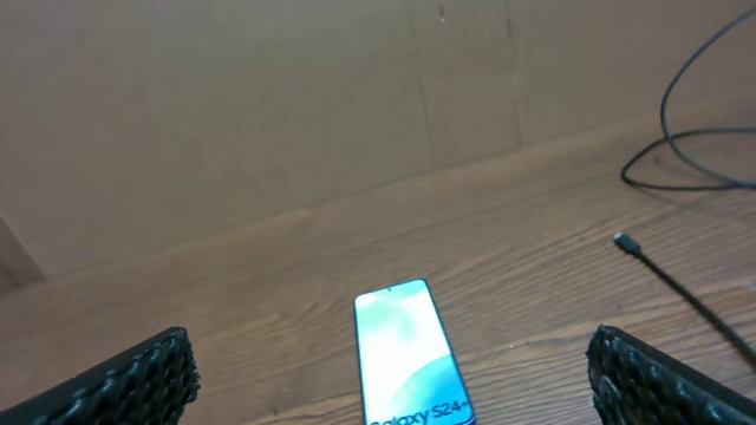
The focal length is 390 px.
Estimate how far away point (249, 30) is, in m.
0.53
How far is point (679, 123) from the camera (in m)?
0.58
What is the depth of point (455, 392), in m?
0.27
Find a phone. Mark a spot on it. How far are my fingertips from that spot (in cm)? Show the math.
Where the fingertips would meet: at (375, 348), depth: about 9.5 cm
Phone: at (410, 377), depth: about 28.7 cm
Ahead = object depth - fingertip depth = 28.7 - 9.5 = 19.2 cm
Right of the fingertips: about 2.4 cm
Down from the fingertips: about 8.9 cm
Total distance = sqrt(ahead^2 + right^2 + down^2) = sqrt(19.2^2 + 2.4^2 + 8.9^2) = 21.3 cm
